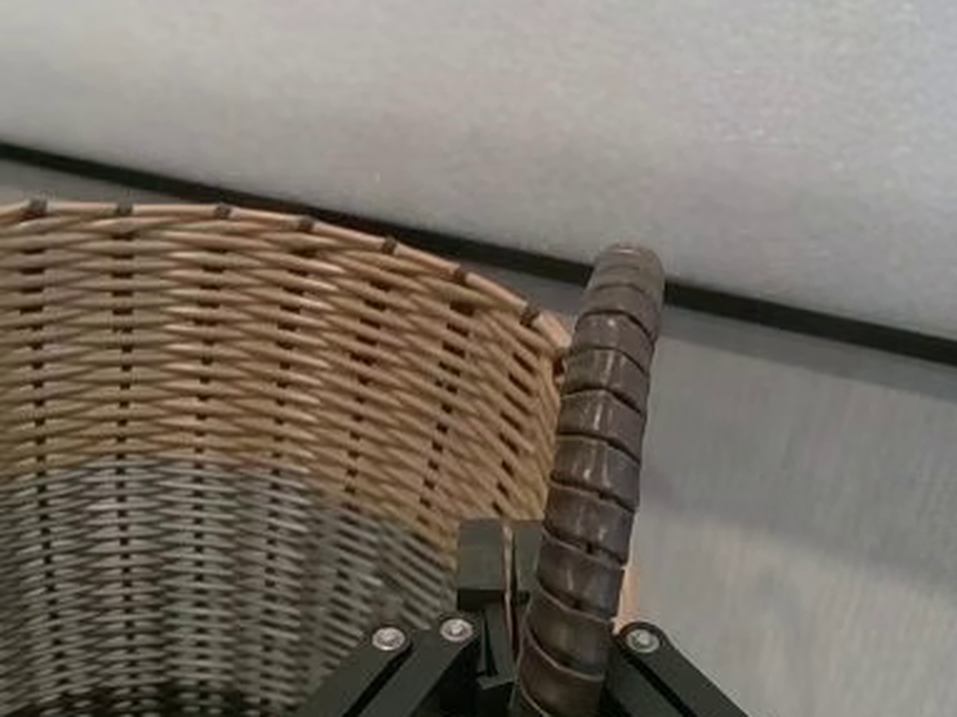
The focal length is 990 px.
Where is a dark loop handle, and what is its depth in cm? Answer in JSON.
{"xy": [593, 500], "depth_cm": 12.8}
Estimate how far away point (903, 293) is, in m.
0.404
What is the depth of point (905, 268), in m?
0.401
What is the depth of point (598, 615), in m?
0.126
